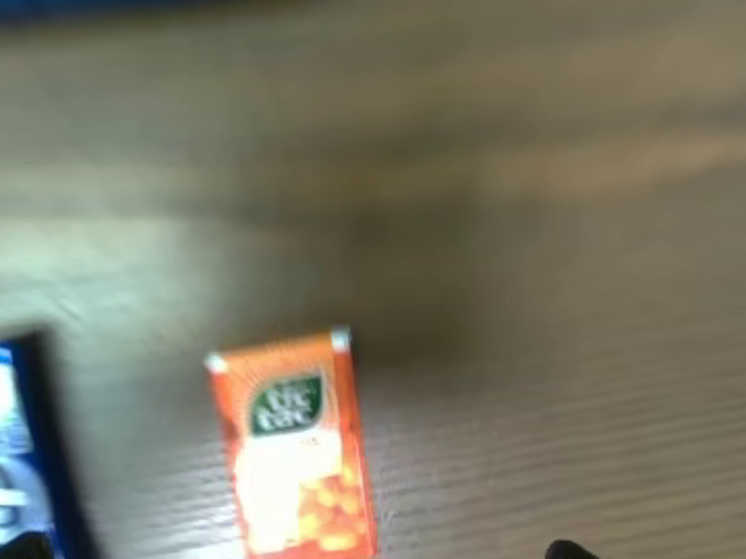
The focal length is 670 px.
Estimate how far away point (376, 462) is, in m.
0.210
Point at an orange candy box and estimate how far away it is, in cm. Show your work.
Position in the image: (287, 402)
Edge pixels: (228, 467), (361, 442)
Apparent size = √((361 − 228)² + (467 − 442)²) = 135 px
Physical size ≈ 3.8 cm
Depth = focal length × physical size ÷ apparent size = 670 × 3.8 ÷ 135 = 18.9 cm
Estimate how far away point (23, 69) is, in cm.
19.0
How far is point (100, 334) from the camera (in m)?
0.198
